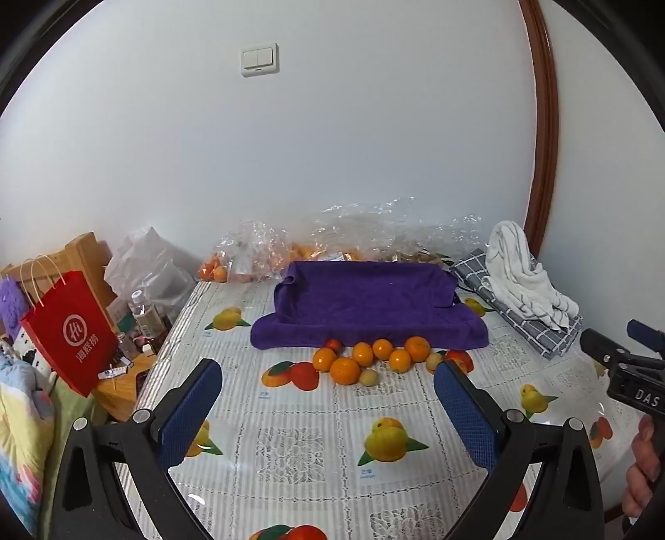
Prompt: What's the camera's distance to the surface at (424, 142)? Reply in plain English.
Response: Relative to the camera, the surface at (424, 142) sits at a depth of 20.5 in.

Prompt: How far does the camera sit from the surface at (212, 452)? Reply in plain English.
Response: Measured from the camera, the surface at (212, 452) is 9.5 in away.

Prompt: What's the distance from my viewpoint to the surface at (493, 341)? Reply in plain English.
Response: From the look of it, the surface at (493, 341) is 15.1 in from the camera.

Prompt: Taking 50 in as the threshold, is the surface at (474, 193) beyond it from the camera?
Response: No.

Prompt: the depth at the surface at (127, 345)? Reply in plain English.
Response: The distance from the camera to the surface at (127, 345) is 21.1 in.

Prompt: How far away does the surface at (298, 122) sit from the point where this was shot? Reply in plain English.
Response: From the lens, the surface at (298, 122) is about 19.6 in away.

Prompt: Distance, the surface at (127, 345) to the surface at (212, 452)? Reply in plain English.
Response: The Euclidean distance from the surface at (127, 345) to the surface at (212, 452) measures 20.2 in.

